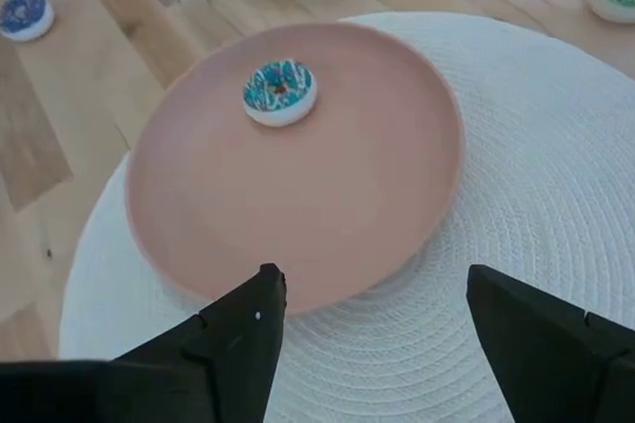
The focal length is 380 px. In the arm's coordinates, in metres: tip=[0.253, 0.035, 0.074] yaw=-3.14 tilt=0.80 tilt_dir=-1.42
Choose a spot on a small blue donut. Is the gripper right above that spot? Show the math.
Small blue donut: at (279, 92)
Where the gripper would land: (385, 327)
Error right in the image ≈ -0.059 m
Error up in the image ≈ 0.143 m
Image right, in the arm's axes = (cos(yaw), sin(yaw)) = (cos(-3.14), sin(-3.14)) = (-1.000, -0.002)
Image up, in the arm's axes = (-sin(yaw), cos(yaw)) = (0.002, -1.000)
Move = error right × image right + error up × image up = -0.059 × (-1.000, -0.002) + 0.143 × (0.002, -1.000) = (0.059, -0.143) m
Target = tip + move = (0.253, 0.035) + (0.059, -0.143) = (0.312, -0.108) m
Distance to move = √(0.059² + (-0.143)²) = 0.155 m
Lined up (within 0.02 m)? 0.155 ≥ 0.02, so no
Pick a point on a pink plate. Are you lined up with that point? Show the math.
Pink plate: at (352, 188)
Where the gripper would land: (385, 327)
Error right in the image ≈ -0.015 m
Error up in the image ≈ 0.079 m
Image right, in the arm's axes = (cos(yaw), sin(yaw)) = (cos(-3.14), sin(-3.14)) = (-1.000, -0.002)
Image up, in the arm's axes = (-sin(yaw), cos(yaw)) = (0.002, -1.000)
Move = error right × image right + error up × image up = -0.015 × (-1.000, -0.002) + 0.079 × (0.002, -1.000) = (0.015, -0.079) m
Target = tip + move = (0.253, 0.035) + (0.015, -0.079) = (0.268, -0.044) m
Distance to move = √(0.015² + (-0.079)²) = 0.080 m
Lined up (within 0.02 m)? 0.080 ≥ 0.02, so no
